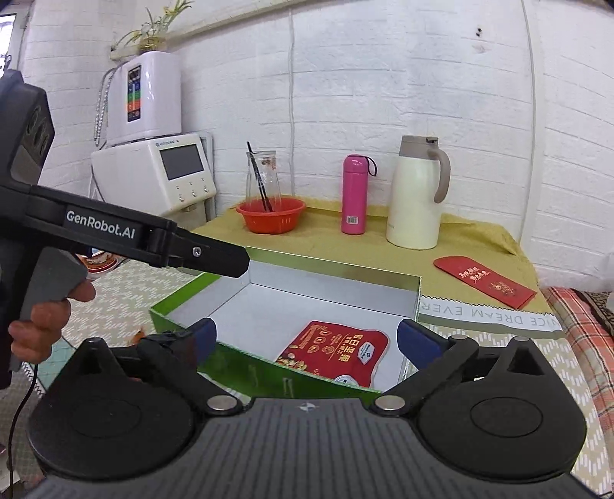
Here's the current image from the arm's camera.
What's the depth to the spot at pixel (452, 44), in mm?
519
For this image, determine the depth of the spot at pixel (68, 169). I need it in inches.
30.8
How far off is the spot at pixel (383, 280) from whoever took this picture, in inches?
15.2
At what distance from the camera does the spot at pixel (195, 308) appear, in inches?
14.4
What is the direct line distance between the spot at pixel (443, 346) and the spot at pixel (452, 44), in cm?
77.1
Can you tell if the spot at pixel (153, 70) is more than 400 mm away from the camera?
Yes
